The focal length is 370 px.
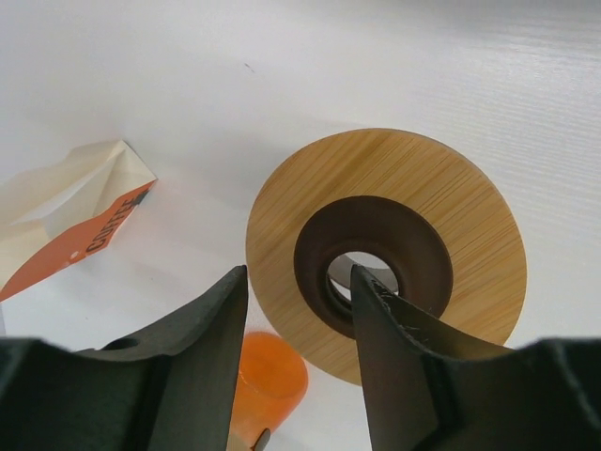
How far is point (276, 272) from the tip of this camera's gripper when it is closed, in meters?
0.03

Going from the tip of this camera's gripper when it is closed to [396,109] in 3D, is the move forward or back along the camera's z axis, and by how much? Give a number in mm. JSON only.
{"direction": "forward", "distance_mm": 119}

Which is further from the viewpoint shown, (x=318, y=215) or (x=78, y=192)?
(x=78, y=192)

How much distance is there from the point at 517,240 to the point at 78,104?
420 mm

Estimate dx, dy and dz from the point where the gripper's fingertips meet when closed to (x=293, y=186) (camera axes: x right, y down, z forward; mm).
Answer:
(-3, -36, 11)

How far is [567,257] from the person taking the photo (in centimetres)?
25.7

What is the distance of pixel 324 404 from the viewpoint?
1.231 feet

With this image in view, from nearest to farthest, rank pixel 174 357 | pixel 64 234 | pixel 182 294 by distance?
pixel 174 357 → pixel 64 234 → pixel 182 294

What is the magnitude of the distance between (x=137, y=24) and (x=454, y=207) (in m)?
0.33

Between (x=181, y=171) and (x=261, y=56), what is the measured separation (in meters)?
0.13

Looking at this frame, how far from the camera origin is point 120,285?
17.28 inches

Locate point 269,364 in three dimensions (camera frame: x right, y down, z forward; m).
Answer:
(-0.033, 0.128, 0.345)

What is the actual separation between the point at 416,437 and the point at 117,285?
445mm

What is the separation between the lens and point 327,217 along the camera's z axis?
6.14 inches

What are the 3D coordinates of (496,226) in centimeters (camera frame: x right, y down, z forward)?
(7.1, -0.1, 13.5)

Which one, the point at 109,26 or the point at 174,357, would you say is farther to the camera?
the point at 109,26

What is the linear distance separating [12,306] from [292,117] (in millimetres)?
534

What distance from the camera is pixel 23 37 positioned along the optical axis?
37.9 cm

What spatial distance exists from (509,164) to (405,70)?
0.322 feet

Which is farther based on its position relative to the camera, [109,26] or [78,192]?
[109,26]

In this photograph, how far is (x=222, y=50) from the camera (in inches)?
11.98

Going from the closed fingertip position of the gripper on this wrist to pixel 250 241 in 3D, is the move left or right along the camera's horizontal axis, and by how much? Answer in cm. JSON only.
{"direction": "left", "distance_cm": 2.4}

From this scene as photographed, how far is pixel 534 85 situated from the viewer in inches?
9.20

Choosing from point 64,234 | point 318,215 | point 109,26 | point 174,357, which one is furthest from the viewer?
point 109,26

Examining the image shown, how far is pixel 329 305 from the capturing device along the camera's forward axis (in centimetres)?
16.7

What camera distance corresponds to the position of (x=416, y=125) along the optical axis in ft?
0.88

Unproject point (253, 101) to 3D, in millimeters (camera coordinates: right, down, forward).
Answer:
(-43, -106, 308)
